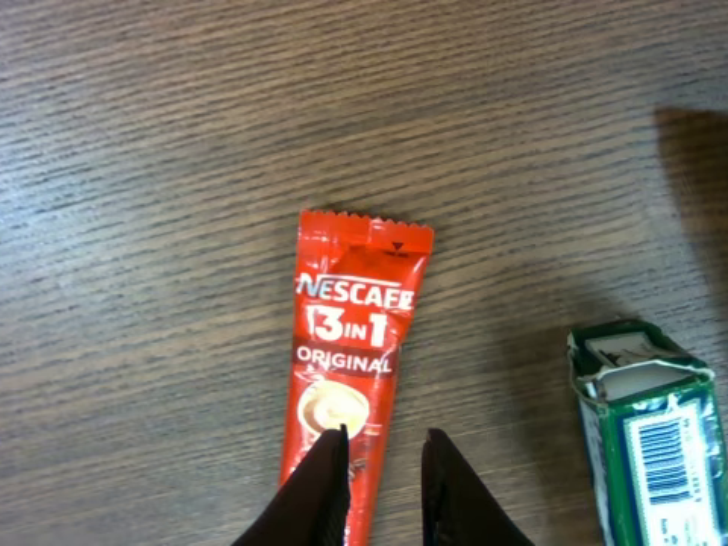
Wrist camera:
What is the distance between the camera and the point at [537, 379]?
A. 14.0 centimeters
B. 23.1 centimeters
A
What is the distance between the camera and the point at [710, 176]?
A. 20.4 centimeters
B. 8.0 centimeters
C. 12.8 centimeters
C
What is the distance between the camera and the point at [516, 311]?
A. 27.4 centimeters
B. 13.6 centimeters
B
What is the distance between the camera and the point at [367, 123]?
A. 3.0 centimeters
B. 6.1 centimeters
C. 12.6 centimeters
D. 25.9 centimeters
C
